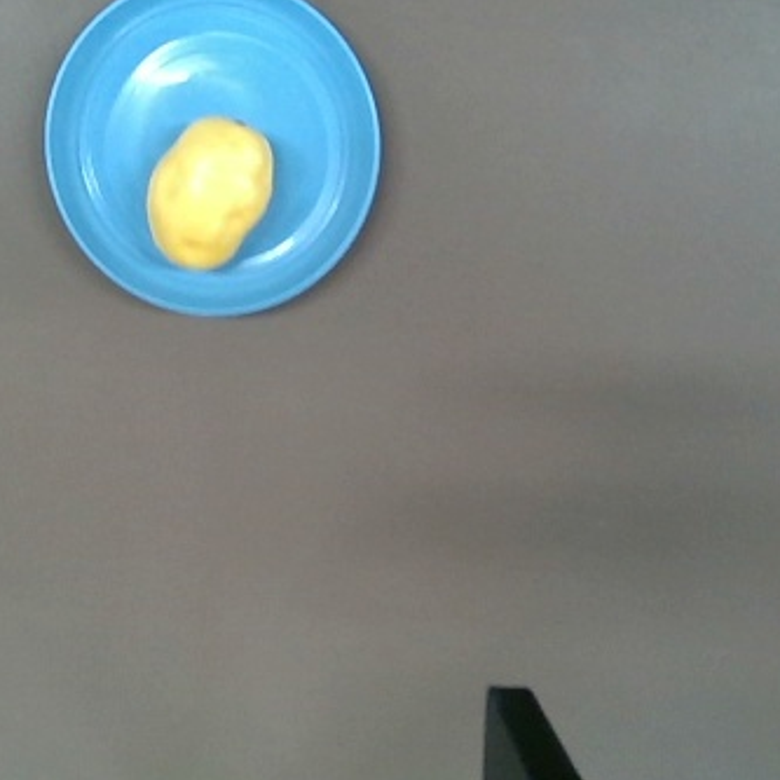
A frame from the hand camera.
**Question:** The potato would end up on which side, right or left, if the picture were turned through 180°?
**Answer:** Right.

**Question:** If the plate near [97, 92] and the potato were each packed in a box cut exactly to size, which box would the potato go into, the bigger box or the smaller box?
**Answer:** The smaller box.

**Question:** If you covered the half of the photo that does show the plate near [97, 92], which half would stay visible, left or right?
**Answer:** Right.

